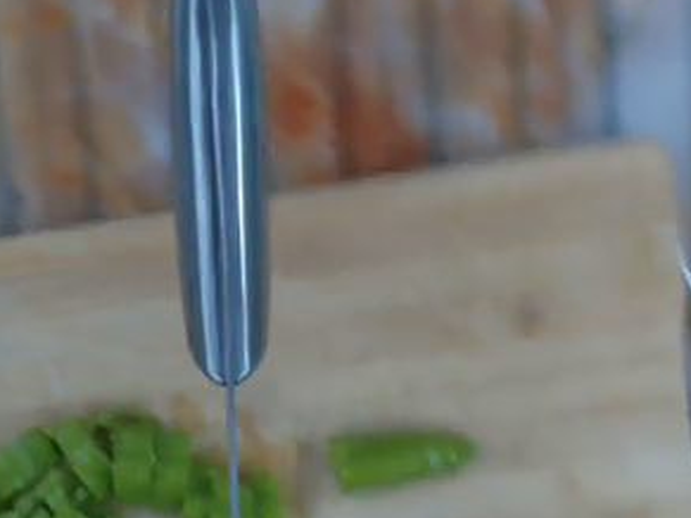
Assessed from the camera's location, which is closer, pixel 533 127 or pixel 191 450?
pixel 191 450

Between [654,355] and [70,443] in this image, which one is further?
[654,355]

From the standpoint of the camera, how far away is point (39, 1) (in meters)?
0.49

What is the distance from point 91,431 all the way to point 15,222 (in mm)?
105

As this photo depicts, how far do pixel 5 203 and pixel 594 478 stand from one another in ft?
0.99

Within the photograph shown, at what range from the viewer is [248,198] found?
0.17 metres

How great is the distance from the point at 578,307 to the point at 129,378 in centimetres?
20.7

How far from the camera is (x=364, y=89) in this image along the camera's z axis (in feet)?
1.65

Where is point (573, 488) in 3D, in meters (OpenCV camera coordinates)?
(0.106, 0.107, 0.503)

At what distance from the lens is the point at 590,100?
513 mm

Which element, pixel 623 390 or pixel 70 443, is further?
pixel 623 390

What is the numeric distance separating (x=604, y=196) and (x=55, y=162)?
0.25 m

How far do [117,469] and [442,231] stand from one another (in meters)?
0.18

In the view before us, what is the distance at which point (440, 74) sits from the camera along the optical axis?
1.659 ft

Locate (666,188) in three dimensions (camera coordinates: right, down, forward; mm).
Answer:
(143, -31, 501)

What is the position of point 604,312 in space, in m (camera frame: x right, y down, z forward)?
(0.117, 0.025, 0.501)

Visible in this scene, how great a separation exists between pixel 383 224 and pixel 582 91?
0.11 metres

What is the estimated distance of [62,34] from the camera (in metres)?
0.49

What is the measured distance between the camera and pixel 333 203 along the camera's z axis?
0.49 meters

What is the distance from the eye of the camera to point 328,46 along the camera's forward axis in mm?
500

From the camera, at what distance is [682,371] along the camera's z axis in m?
0.51
